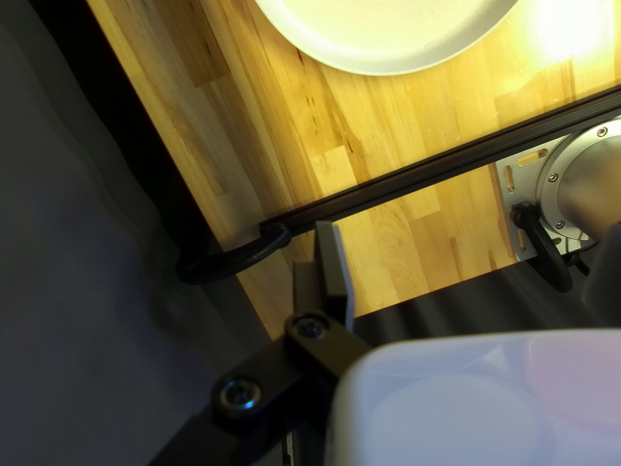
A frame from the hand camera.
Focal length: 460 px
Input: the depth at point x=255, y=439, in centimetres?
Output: 9.1 centimetres
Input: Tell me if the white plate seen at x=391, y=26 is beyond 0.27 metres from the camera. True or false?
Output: true
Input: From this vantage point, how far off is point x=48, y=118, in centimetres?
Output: 41.9 centimetres
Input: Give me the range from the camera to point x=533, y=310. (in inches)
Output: 21.1 inches
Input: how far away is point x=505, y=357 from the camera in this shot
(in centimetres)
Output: 7.7 centimetres
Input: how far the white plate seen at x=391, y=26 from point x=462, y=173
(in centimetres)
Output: 15.6 centimetres
